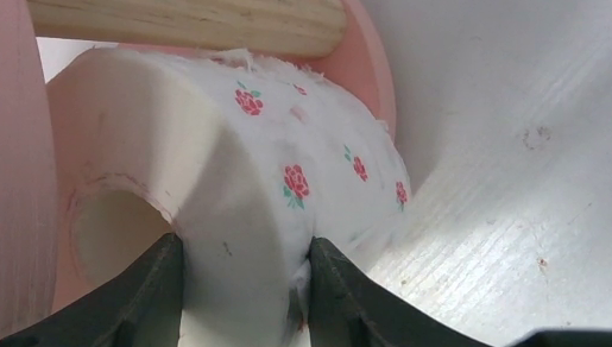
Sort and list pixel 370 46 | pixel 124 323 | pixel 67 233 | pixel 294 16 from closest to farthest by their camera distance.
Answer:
pixel 124 323, pixel 67 233, pixel 294 16, pixel 370 46

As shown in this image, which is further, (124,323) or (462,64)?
(462,64)

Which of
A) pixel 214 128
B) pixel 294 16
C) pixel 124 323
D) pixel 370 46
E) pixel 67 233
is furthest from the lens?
pixel 370 46

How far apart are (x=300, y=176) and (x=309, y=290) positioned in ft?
0.096

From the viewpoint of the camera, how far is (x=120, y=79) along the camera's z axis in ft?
0.438

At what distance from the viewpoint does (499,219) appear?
23.2 cm

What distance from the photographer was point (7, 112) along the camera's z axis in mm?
92

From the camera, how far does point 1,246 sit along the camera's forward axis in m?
0.094

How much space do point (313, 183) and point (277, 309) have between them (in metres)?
0.037

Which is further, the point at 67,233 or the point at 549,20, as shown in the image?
the point at 549,20

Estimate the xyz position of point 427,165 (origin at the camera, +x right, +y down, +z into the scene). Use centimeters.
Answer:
(5.6, -0.4, 24.6)

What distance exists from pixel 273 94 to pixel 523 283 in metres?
0.146

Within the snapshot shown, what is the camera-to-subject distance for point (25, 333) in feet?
0.242

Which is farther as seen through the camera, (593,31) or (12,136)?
(593,31)

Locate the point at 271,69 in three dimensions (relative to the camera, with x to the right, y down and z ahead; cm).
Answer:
(-1.2, -3.5, 17.6)

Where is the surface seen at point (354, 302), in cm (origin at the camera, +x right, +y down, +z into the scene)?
(0.9, 2.3, 9.4)

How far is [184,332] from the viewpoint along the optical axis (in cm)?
13.6

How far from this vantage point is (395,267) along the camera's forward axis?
0.261 m

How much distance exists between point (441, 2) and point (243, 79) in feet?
0.404

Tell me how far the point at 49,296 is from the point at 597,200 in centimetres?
19.9

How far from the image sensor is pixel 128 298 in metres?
0.091

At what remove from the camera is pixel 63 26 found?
12.4cm

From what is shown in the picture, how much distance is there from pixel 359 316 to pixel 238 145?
54 millimetres
